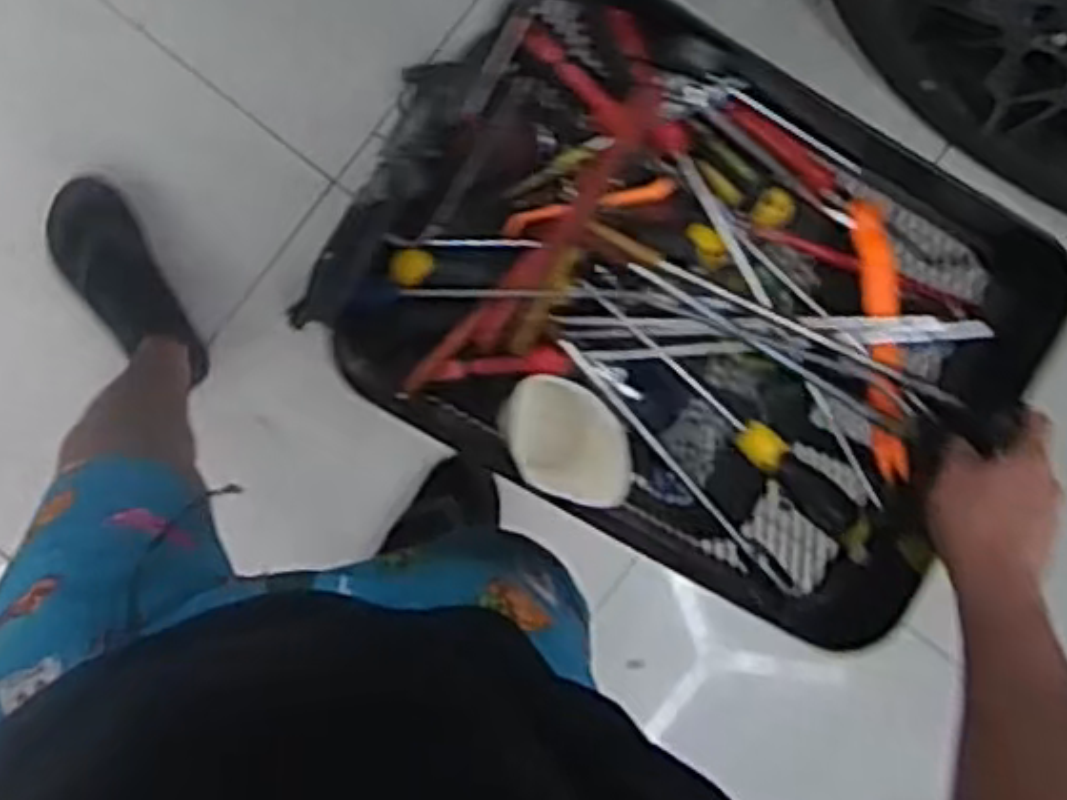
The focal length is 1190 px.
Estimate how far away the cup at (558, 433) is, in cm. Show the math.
Edge pixels: (565, 378), (566, 503)
Physical span: about 8.1 cm
Span in pixels = sqrt((566 - 565)^2 + (503 - 378)^2) = 125 px
Distance = focal length * physical span / span in pixels = 1190 * 8.1 / 125 = 77.1 cm
